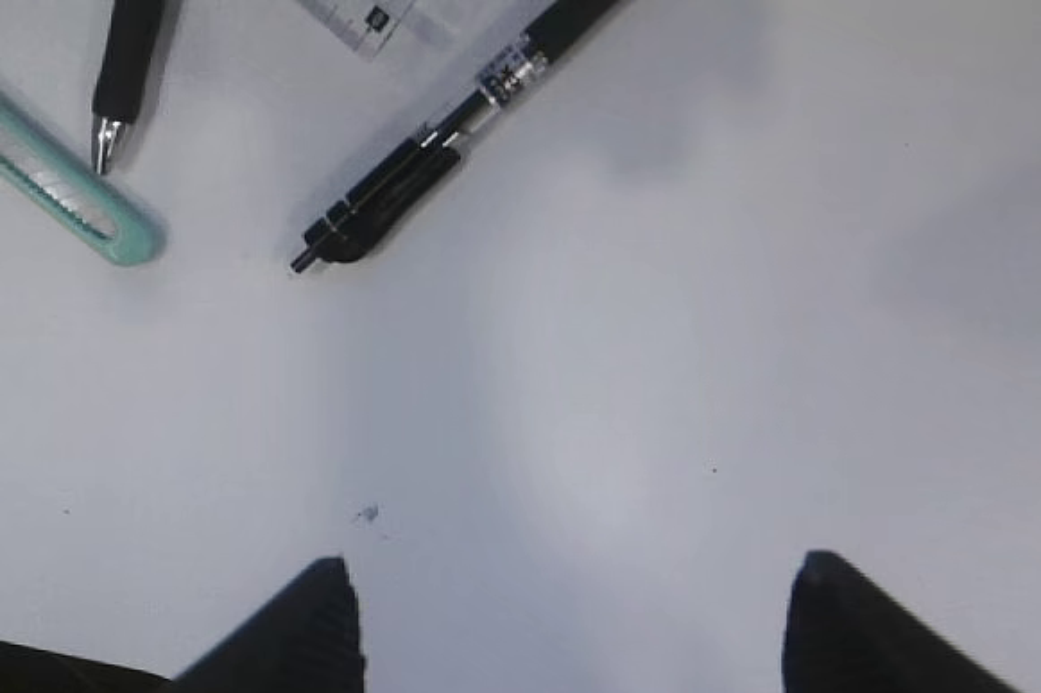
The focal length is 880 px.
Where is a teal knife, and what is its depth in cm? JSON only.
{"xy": [72, 178], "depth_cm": 24.8}
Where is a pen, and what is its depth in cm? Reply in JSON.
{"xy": [455, 126], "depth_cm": 24.7}
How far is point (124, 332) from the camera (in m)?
0.27
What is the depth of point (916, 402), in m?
0.28
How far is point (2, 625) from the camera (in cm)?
28.8
